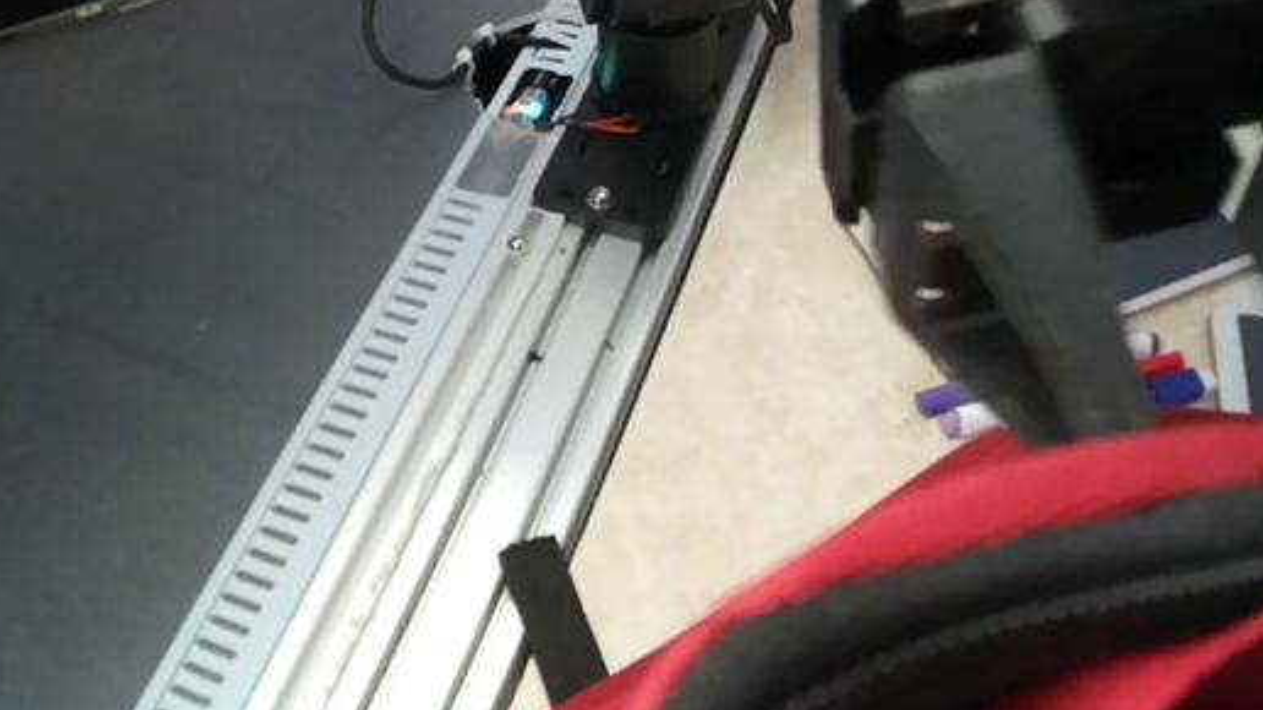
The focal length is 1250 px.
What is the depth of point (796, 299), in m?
0.58
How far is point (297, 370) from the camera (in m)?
0.56
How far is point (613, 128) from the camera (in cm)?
64.1
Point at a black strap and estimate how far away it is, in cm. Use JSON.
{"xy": [561, 645], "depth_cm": 46.3}
